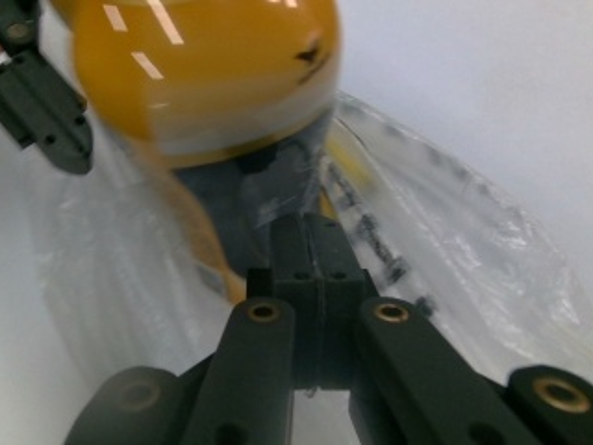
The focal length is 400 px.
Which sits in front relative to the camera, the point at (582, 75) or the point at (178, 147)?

the point at (178, 147)

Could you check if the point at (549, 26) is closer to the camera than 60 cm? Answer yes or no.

yes

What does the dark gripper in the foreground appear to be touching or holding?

Its closed fingertips appear to be touching the clear plastic bag.

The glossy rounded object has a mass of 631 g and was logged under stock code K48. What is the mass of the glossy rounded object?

The glossy rounded object has a mass of 631 g.

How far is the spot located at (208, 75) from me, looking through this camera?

6.8 cm

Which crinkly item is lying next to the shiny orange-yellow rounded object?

A clear plastic bag

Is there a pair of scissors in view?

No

